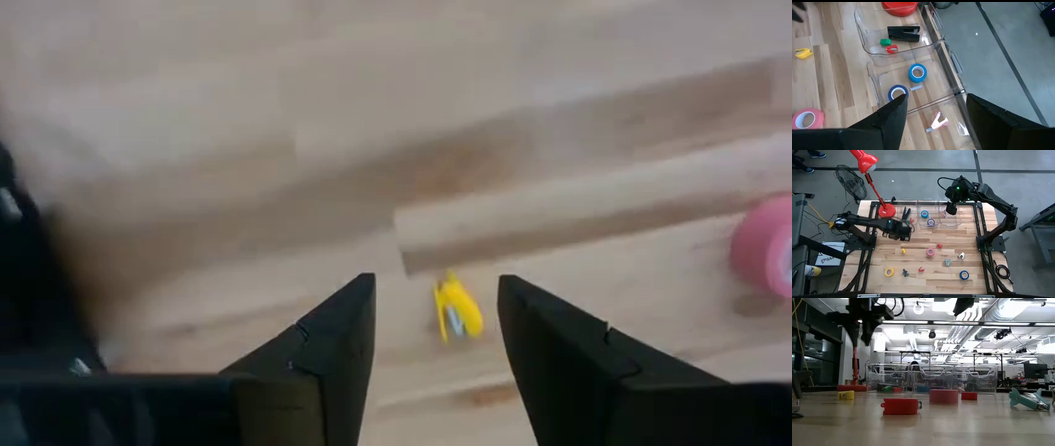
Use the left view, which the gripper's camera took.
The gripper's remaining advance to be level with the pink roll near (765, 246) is 126 mm.
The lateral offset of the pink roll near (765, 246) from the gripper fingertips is 212 mm right.
